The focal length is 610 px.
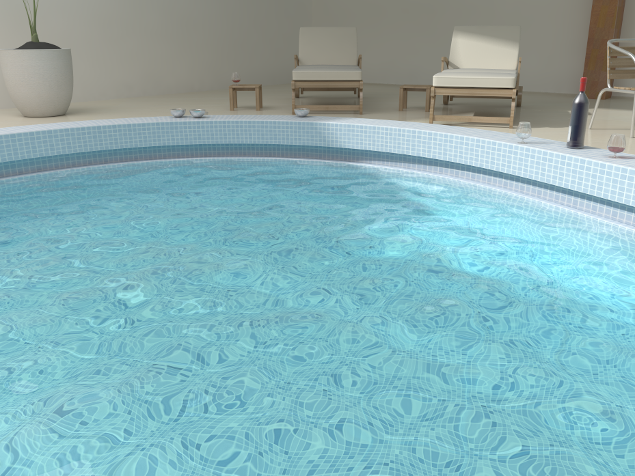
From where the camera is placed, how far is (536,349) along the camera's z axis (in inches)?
81.4

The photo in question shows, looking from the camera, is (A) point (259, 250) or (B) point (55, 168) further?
(B) point (55, 168)

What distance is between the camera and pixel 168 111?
6491 mm

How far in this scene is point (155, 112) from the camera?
6.44 metres

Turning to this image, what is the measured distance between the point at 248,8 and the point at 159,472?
8781 mm

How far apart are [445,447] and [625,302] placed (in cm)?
128

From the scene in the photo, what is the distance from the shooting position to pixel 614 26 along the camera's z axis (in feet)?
23.8

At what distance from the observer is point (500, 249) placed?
3038mm

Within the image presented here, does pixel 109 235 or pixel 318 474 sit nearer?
pixel 318 474

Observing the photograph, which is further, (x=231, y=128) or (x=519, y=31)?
(x=519, y=31)

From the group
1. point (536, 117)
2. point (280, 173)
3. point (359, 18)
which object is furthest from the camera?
point (359, 18)

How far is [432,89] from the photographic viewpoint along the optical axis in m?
5.32

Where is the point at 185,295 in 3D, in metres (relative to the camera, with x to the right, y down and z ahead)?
(-0.55, 0.24, 2.53)

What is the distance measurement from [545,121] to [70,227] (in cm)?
430

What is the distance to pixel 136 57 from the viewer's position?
26.1 ft

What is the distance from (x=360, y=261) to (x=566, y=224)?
135 cm

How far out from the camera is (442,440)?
63.2 inches

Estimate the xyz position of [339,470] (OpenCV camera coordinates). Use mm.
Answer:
(54, 578, 1496)

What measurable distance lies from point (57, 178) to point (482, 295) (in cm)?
347

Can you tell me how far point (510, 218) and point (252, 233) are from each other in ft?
4.96

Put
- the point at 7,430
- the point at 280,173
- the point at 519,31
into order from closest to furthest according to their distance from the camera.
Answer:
the point at 7,430
the point at 280,173
the point at 519,31

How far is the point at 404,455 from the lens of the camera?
1.55 metres

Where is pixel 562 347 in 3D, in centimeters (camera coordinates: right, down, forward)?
(84, 38, 208)
